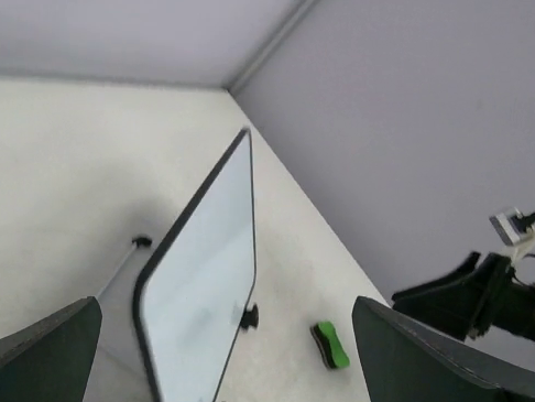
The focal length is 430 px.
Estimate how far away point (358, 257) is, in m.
0.941
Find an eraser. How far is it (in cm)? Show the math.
Position in the image: (329, 344)
Endpoints: (319, 321), (339, 368)
Span in pixels = √((339 - 319)² + (368 - 321)²) = 51 px
Real span ≈ 7.1 cm
Depth = focal length × real span / span in pixels = 430 × 7.1 / 51 = 59.9 cm
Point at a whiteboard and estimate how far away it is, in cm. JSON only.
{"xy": [204, 306], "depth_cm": 36.4}
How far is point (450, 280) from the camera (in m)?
0.485
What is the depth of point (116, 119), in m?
0.604
